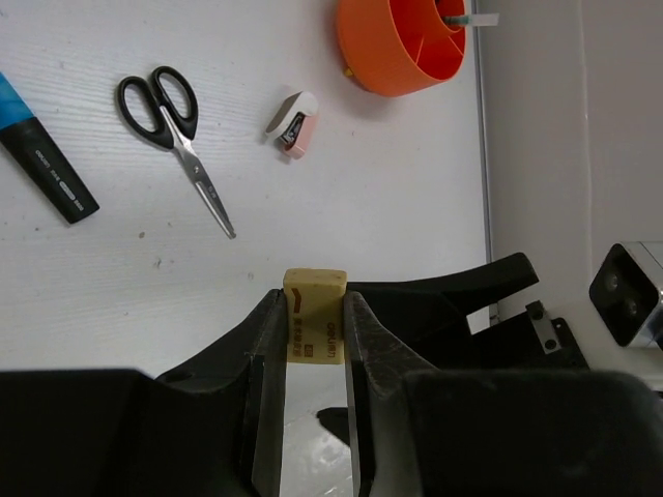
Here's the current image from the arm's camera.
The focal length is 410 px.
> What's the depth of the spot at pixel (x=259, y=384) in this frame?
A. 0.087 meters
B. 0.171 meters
A
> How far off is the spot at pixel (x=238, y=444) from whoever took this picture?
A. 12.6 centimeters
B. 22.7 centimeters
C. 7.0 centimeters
C
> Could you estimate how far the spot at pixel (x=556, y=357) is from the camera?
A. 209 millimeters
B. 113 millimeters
A
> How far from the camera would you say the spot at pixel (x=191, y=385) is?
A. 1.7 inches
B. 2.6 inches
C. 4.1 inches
B
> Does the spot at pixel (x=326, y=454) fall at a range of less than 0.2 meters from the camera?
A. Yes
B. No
B
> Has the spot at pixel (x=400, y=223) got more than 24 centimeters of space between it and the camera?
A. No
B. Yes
B
